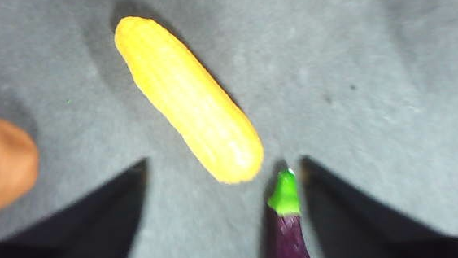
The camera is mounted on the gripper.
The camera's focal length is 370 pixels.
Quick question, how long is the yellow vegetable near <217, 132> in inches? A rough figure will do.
5 inches
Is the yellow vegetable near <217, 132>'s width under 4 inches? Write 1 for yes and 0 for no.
1
